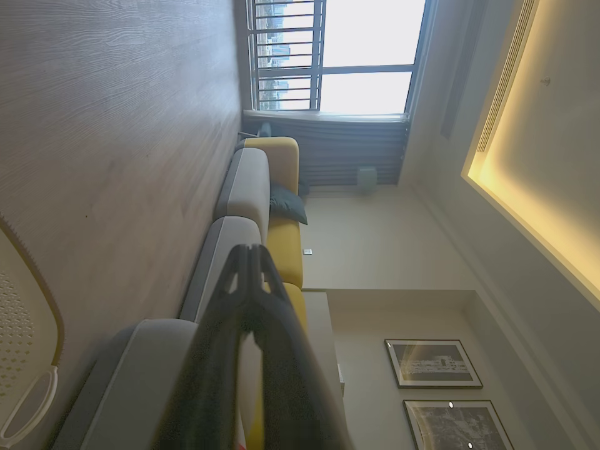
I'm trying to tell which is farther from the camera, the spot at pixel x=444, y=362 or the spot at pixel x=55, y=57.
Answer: The spot at pixel x=444, y=362
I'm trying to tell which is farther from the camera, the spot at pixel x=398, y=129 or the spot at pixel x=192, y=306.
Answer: The spot at pixel x=398, y=129
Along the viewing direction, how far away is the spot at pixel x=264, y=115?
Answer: 362 centimetres
